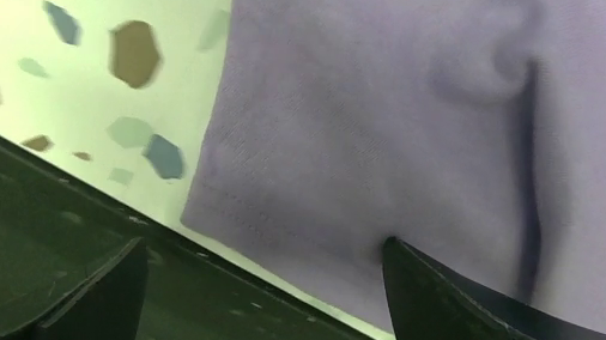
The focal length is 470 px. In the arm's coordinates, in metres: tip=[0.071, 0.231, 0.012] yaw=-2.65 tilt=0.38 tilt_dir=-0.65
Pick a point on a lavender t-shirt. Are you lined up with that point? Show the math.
Lavender t-shirt: at (391, 80)
Going straight down, the gripper lands at: (267, 239)
Error right in the image ≈ 0.033 m
Error up in the image ≈ 0.055 m
Image right, in the arm's axes = (cos(yaw), sin(yaw)) = (cos(-2.65), sin(-2.65)) = (-0.882, -0.472)
Image up, in the arm's axes = (-sin(yaw), cos(yaw)) = (0.472, -0.882)
Move = error right × image right + error up × image up = 0.033 × (-0.882, -0.472) + 0.055 × (0.472, -0.882) = (-0.003, -0.064) m
New position = tip + move = (0.071, 0.231) + (-0.003, -0.064) = (0.068, 0.167) m
Length of the move = √((-0.003)² + (-0.064)²) = 0.064 m
Lined up (within 0.02 m)? 0.064 ≥ 0.02, so no
